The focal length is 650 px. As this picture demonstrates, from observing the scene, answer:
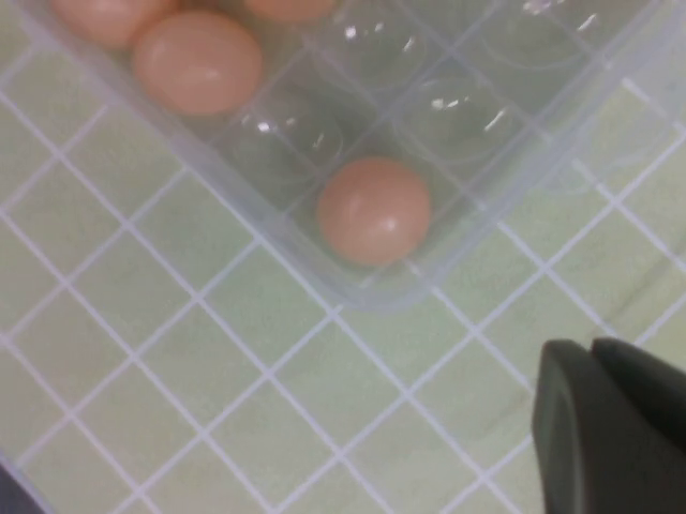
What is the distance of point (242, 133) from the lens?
29.9cm

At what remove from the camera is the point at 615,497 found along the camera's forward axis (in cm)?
6.6

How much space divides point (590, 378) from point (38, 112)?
0.295 metres

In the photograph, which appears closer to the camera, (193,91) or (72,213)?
(193,91)

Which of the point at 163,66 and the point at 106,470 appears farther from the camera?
the point at 106,470

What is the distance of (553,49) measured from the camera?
28.2 centimetres

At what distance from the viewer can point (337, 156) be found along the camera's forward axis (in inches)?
11.52

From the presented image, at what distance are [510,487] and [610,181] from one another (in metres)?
0.138

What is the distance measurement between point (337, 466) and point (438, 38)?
0.196 meters

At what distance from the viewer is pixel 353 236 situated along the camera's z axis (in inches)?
9.97

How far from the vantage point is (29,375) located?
12.15 inches

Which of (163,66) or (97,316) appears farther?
(97,316)

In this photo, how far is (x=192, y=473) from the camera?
295 mm

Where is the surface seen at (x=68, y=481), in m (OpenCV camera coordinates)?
(-0.124, 0.101, 0.304)

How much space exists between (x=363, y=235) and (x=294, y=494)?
123 millimetres

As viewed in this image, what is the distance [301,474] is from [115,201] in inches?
6.02

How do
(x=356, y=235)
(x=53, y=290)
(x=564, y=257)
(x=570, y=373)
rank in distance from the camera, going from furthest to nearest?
(x=53, y=290) > (x=564, y=257) > (x=356, y=235) > (x=570, y=373)

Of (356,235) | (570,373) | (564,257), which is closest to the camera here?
(570,373)

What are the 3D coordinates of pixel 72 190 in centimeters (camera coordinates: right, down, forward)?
(-12.4, -3.5, 31.0)

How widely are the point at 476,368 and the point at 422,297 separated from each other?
3.9cm

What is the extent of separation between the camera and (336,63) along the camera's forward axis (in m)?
0.295

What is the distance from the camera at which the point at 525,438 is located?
0.279 metres

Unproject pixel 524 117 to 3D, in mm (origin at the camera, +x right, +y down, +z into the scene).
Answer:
(83, -64, 283)
